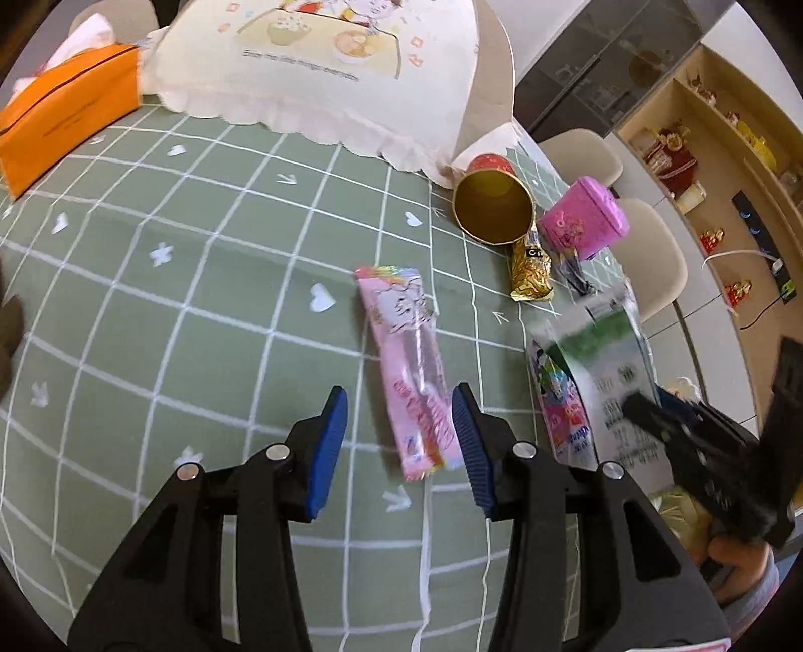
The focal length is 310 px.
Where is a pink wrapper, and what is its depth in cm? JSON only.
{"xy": [402, 320], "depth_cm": 16.6}
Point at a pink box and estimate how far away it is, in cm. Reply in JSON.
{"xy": [586, 218], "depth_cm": 27.4}
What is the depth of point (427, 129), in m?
0.26
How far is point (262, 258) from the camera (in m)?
0.16
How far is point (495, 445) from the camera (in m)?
0.08
